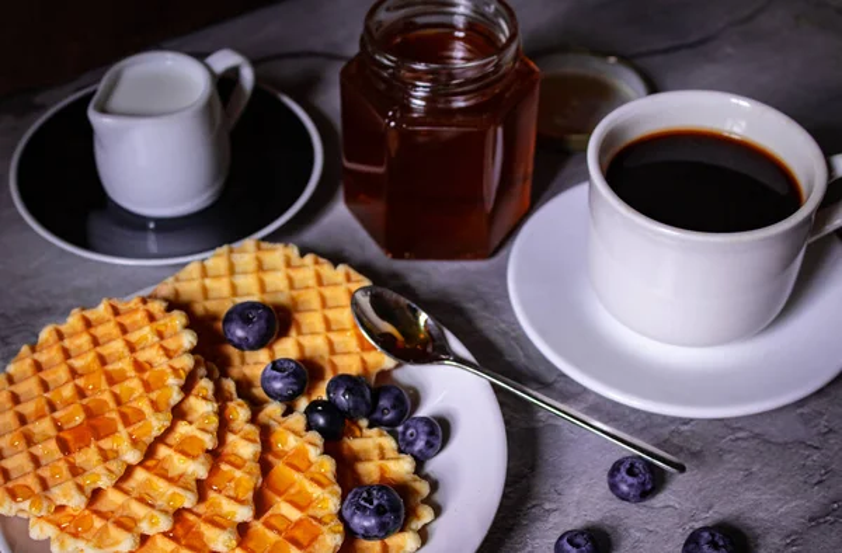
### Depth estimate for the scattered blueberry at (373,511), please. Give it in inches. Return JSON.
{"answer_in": 20.4}

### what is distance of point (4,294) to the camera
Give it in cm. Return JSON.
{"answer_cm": 63.2}

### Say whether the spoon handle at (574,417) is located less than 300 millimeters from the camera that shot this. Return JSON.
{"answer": false}

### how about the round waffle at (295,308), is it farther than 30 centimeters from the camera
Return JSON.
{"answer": true}

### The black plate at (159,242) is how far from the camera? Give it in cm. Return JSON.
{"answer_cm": 63.6}

